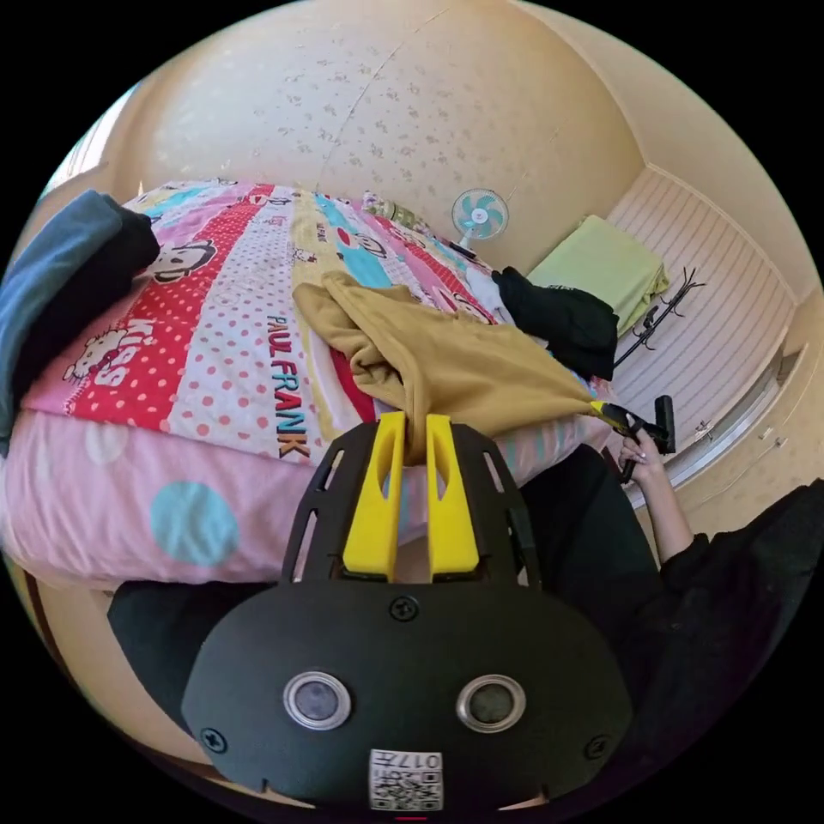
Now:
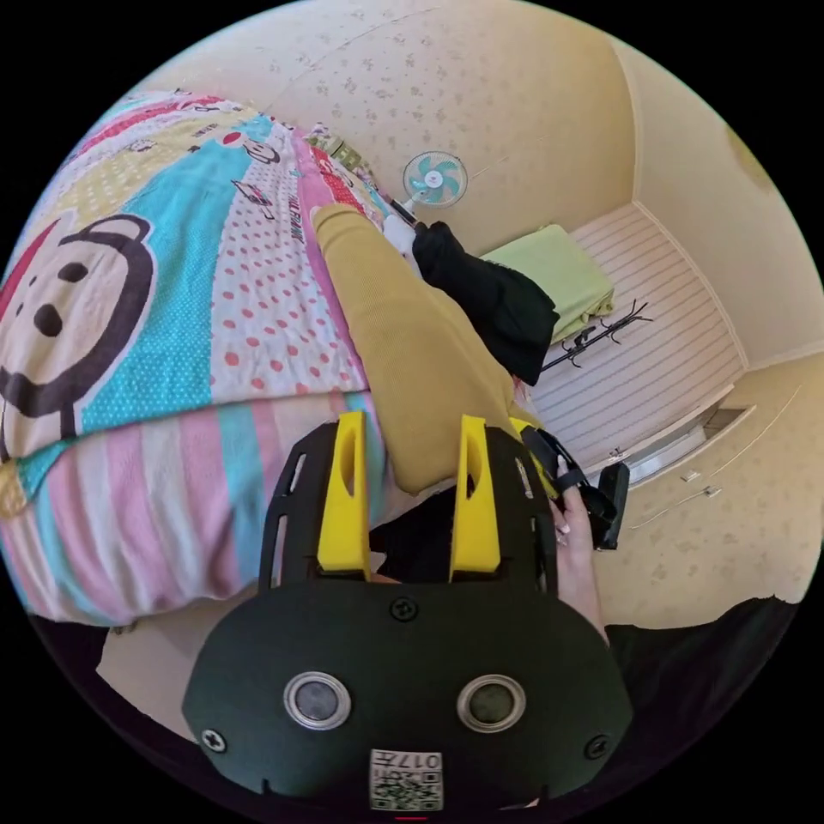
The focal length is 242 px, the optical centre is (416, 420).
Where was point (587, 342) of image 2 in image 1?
[654, 323]
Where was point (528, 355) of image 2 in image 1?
[600, 357]
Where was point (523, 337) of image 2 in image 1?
[593, 344]
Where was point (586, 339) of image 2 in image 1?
[653, 320]
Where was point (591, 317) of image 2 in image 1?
[652, 296]
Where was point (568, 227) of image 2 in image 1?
[603, 214]
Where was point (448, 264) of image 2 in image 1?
[529, 306]
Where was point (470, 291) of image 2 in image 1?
[546, 322]
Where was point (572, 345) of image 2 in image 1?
[642, 329]
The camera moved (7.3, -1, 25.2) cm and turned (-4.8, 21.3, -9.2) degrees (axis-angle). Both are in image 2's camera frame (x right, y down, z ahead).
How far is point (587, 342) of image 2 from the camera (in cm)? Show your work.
In image 1: (654, 323)
Lens distortion: too large to triangulate
Estimated depth ~ 172.3 cm
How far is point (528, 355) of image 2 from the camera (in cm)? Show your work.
In image 1: (600, 357)
Lens distortion: too large to triangulate
Estimated depth ~ 73.0 cm
